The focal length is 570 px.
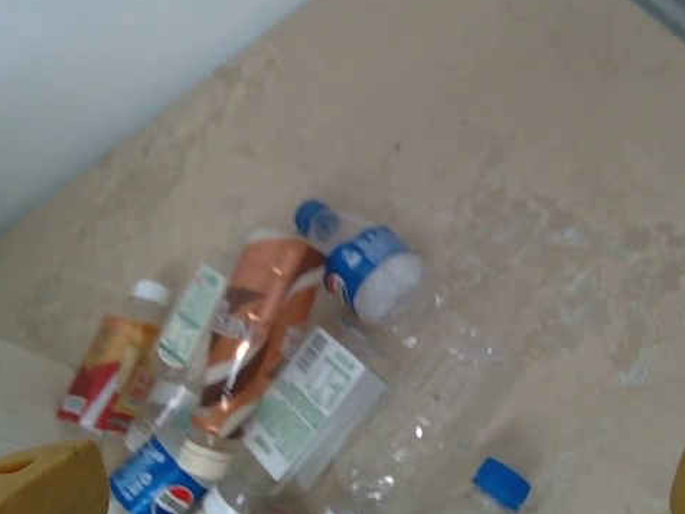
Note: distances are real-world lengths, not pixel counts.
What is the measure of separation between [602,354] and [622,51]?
23.8 centimetres

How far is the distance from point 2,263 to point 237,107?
34.1 centimetres

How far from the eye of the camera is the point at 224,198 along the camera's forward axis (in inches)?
21.99

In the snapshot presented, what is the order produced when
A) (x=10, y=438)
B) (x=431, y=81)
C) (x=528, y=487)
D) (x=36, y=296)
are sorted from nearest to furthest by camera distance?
(x=528, y=487), (x=10, y=438), (x=431, y=81), (x=36, y=296)

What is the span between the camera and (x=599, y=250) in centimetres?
36.9

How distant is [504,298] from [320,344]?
0.131 m

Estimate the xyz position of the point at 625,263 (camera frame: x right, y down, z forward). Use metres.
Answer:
(0.185, 0.004, 0.358)

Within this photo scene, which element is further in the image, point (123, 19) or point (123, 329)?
point (123, 19)

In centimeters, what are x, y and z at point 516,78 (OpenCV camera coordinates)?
(14.3, -14.6, 45.7)

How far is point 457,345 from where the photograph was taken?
12.96 inches

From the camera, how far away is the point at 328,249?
421mm

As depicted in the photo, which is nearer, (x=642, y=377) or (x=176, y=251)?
(x=642, y=377)

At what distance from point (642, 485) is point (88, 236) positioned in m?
0.572

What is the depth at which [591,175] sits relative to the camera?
1.288 ft

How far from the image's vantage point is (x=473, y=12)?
50.8cm

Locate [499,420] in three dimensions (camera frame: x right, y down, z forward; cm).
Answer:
(10.1, 10.5, 35.6)

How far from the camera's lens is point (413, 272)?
38.9cm

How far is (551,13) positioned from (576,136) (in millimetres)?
128

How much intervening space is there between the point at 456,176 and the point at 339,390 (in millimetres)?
192

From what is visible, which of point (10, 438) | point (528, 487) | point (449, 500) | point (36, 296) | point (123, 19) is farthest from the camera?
point (36, 296)

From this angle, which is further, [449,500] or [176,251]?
[176,251]

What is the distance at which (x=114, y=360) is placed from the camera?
46.0 cm

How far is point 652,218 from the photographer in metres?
0.361
